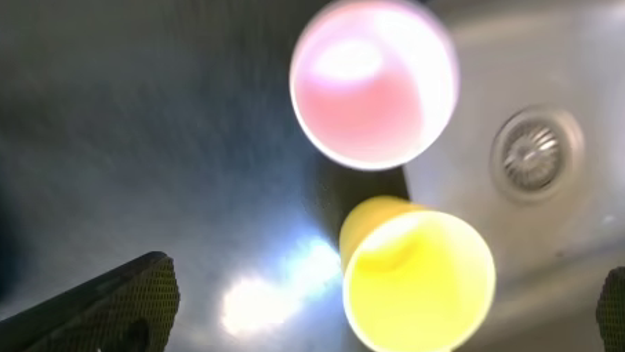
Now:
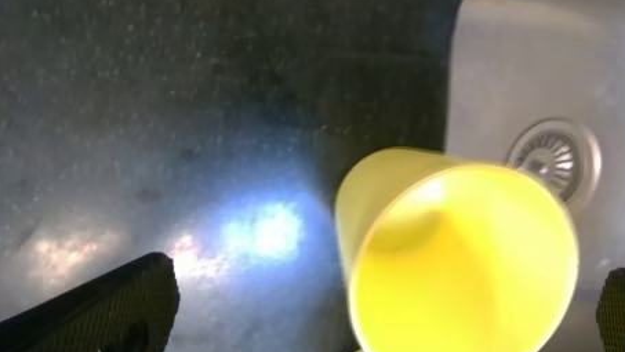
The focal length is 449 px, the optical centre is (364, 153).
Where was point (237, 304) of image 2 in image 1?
[293, 334]
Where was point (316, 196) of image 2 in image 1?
[327, 245]
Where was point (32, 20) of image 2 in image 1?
[111, 187]
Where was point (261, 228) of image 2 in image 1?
[293, 278]
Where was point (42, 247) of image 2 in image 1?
hidden
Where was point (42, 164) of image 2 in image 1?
hidden
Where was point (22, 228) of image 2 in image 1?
hidden
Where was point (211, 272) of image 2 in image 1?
[269, 317]
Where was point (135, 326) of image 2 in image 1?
on the gripper
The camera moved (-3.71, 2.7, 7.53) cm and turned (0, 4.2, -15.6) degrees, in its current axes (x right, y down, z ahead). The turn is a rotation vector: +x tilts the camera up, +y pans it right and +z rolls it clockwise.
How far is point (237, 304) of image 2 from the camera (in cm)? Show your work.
Same point in image 1: (293, 334)
Lens distortion: small
Without the rotation = (293, 334) rotated by (0, -4.2, 15.6) degrees = (212, 307)
Disparity in x = 212 - 237 = -25 px
Pixels from centre = 212 - 364 = -152 px
Depth = (focal length × move right - pixels from centre × move ahead) / disparity = (449 × (-3.71) - (-152) × 7.53) / (-25) = (-1665.79 - (-1144.56)) / (-25) = -521.23 / (-25) = 20.8 cm
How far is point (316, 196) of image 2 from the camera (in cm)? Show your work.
Same point in image 1: (327, 245)
Lens distortion: small
Without the rotation = (327, 245) rotated by (0, -4.2, 15.6) degrees = (270, 228)
Disparity in x = 270 - 316 = -46 px
Pixels from centre = 270 - 364 = -94 px
Depth = (focal length × move right - pixels from centre × move ahead) / disparity = (449 × (-3.71) - (-94) × 7.53) / (-46) = (-1665.79 - (-707.82)) / (-46) = -957.97 / (-46) = 20.8 cm
